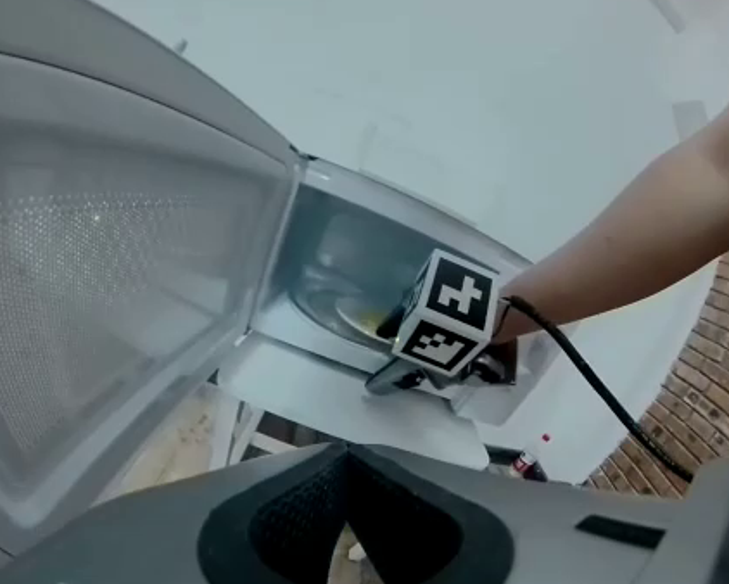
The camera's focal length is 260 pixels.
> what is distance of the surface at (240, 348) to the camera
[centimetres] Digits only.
30.4
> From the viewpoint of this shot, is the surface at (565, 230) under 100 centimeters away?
Yep.
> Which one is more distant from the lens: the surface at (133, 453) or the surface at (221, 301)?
surface at (221, 301)
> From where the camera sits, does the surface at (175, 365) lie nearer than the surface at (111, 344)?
Nope.
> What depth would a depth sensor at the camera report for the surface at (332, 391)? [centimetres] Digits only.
31.2
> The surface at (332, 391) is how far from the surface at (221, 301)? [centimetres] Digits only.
17.4
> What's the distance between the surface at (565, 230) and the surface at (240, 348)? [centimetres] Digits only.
82.6
